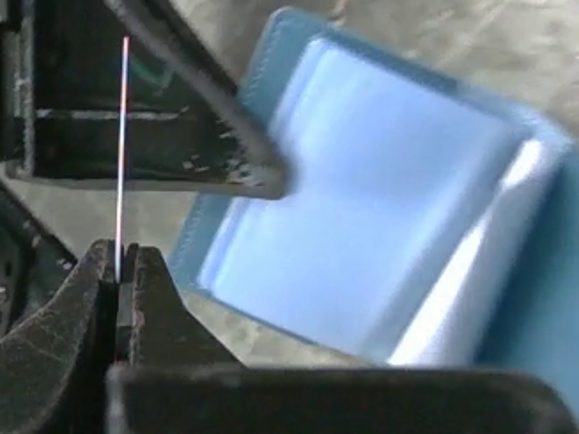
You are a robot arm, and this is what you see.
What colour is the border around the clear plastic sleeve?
Muted blue
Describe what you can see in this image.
Dark gripper jaws pinch a thin item that is seen edge-on. Near it is an open, flat case with a clear, shiny plastic sleeve, lying on a mottled greyish surface. A dark, scuffed frame-like part reaches in from the upper left.
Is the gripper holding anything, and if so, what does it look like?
Yes, a thin, flat item seen edge-on as a narrow pale and reddish line is pinched between the jaw tips.
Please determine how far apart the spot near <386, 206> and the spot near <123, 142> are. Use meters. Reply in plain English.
A straight line from the spot near <386, 206> to the spot near <123, 142> would be 0.08 meters long.
